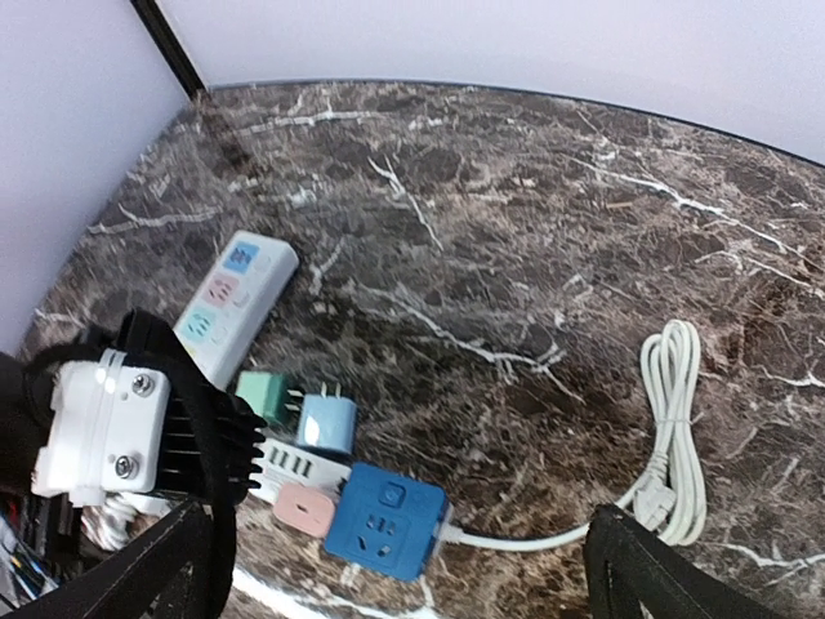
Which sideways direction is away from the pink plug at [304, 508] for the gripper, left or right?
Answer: Right.
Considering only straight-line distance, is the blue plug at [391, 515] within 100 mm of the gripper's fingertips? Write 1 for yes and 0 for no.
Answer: 0
